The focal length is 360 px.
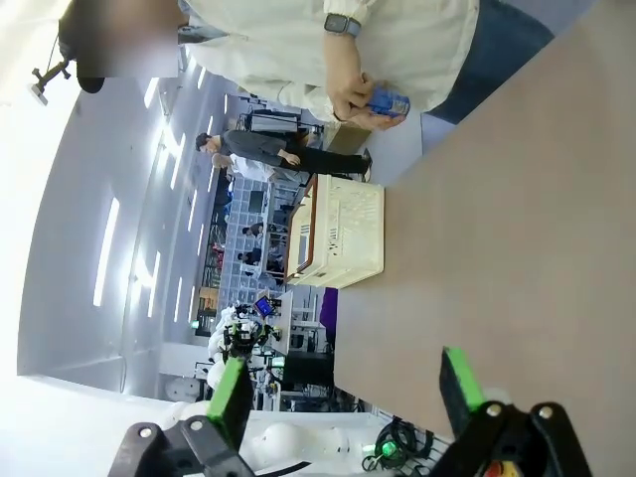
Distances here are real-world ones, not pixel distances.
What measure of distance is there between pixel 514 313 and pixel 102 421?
1.978 meters

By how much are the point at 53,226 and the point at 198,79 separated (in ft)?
14.086

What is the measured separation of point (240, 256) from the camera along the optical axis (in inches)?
232.48

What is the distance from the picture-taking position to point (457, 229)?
643 millimetres

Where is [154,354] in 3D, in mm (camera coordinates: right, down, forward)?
(-2589, 1747, 5139)

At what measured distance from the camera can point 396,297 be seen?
857 millimetres

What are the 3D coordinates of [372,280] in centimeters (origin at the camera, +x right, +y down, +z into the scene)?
(15.5, 10.3, 100.9)

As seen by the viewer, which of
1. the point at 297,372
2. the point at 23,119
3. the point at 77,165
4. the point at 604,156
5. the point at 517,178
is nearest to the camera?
the point at 604,156

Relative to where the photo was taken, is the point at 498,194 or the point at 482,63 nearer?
the point at 498,194

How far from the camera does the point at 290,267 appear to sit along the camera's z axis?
126.3 cm

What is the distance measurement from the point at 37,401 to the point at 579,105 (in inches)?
95.77

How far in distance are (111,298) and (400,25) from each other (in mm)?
3559

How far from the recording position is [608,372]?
29.0 centimetres

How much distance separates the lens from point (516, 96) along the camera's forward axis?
49.6 centimetres

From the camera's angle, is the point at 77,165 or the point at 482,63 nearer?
the point at 482,63

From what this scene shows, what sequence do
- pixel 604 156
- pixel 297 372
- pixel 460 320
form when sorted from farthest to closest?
pixel 297 372 → pixel 460 320 → pixel 604 156

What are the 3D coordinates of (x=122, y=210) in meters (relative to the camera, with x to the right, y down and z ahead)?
(-1.974, -0.346, 3.274)

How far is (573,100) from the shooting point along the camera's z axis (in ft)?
1.237

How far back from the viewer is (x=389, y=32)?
0.607 m

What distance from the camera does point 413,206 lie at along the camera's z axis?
82.7 centimetres

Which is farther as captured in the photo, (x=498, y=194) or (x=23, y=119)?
(x=23, y=119)

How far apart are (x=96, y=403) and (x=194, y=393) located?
14.152 feet

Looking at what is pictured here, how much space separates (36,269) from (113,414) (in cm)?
99.1
